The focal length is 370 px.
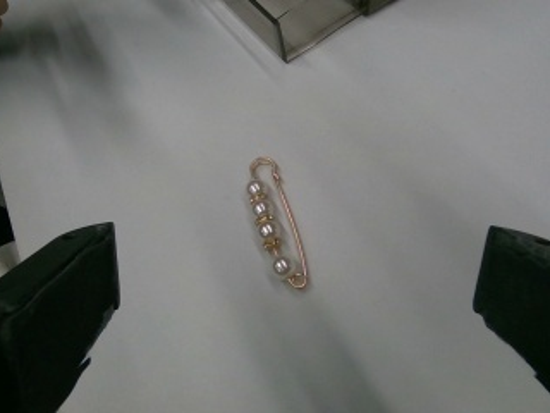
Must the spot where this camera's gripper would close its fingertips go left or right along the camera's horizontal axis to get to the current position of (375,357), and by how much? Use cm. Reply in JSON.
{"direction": "right", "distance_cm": 3.8}

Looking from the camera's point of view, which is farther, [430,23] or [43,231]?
[430,23]

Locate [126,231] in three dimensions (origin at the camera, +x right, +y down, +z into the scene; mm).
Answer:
(-82, 14, 202)

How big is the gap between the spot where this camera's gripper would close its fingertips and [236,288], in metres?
0.08

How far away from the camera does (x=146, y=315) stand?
179 millimetres

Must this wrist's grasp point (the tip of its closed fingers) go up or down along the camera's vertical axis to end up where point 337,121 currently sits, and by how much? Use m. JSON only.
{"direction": "up", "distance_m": 0.055}

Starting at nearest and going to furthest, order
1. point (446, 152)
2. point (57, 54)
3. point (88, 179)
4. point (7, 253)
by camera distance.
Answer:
point (446, 152), point (88, 179), point (57, 54), point (7, 253)

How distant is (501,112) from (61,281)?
219 millimetres

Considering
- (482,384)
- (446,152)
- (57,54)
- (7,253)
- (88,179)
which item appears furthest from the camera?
(7,253)

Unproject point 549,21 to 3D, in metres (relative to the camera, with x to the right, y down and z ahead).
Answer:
(0.160, -0.108, 0.224)

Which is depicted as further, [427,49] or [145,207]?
[427,49]

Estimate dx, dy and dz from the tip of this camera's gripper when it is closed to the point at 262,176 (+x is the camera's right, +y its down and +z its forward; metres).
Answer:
(-0.011, -0.023, 0.093)

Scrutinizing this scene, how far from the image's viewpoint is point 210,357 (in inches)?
6.57

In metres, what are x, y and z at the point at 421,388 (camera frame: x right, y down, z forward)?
(0.058, 0.072, 0.150)

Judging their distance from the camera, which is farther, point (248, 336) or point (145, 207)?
point (145, 207)

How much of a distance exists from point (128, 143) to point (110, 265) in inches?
7.02

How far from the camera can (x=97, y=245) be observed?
0.224ft

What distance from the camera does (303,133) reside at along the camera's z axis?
215 mm

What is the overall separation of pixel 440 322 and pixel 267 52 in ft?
0.63

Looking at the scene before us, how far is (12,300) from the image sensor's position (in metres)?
0.05

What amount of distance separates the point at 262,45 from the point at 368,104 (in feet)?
0.29

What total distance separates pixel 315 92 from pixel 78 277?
0.19 metres

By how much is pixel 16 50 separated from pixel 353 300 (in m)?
0.32

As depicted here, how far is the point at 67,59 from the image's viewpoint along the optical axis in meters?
0.28

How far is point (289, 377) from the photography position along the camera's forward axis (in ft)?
0.52

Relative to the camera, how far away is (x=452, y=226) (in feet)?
0.58

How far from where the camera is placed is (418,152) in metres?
0.20
